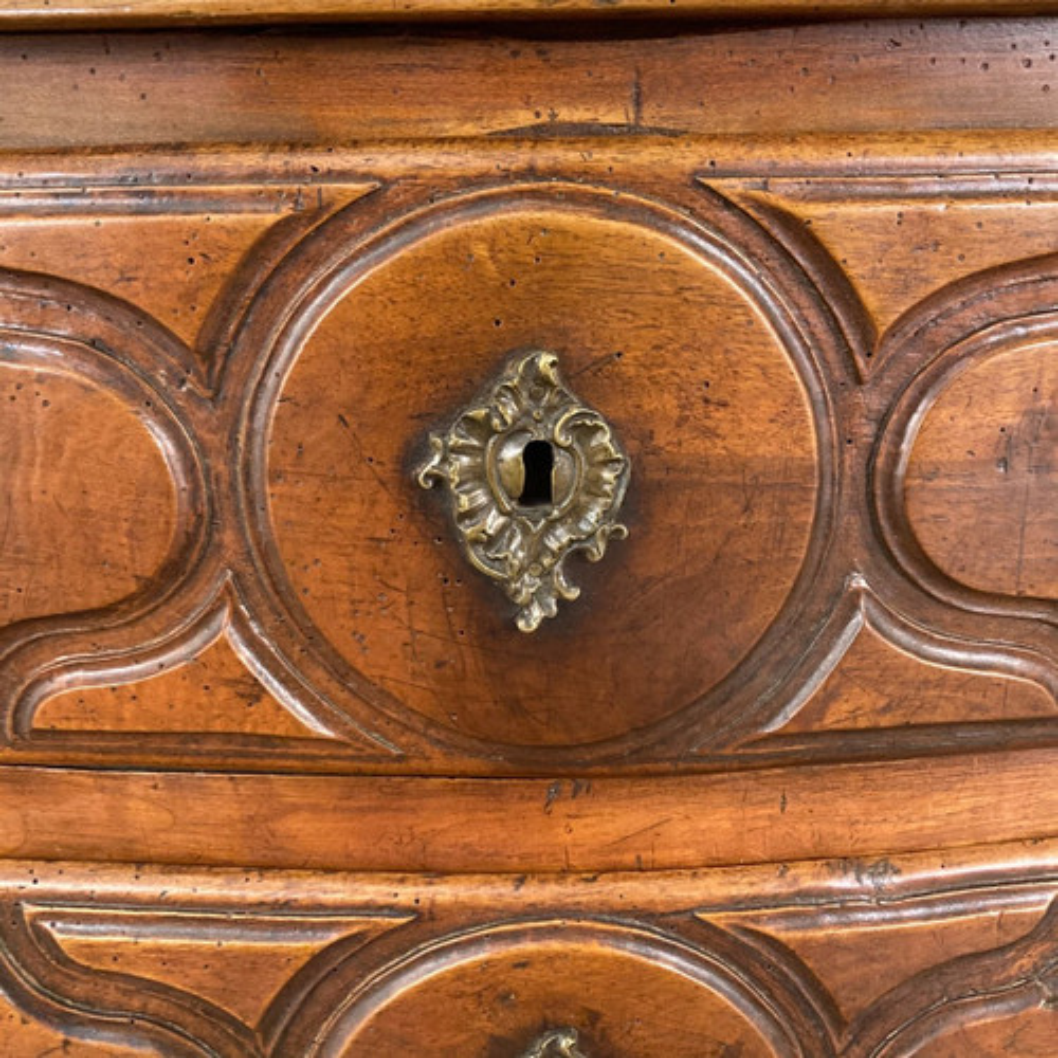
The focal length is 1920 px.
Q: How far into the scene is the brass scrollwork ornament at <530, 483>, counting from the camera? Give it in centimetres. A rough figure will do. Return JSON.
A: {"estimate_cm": 59}
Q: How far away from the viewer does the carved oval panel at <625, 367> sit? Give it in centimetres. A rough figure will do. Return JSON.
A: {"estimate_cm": 57}
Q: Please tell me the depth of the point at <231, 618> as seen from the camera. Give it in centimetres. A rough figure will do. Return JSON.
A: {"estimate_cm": 60}
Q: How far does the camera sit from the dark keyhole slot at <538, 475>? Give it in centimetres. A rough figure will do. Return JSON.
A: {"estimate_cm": 59}
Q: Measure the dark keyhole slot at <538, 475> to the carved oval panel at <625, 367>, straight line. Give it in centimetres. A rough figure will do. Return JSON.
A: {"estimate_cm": 4}
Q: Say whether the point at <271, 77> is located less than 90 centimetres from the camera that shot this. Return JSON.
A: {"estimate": true}
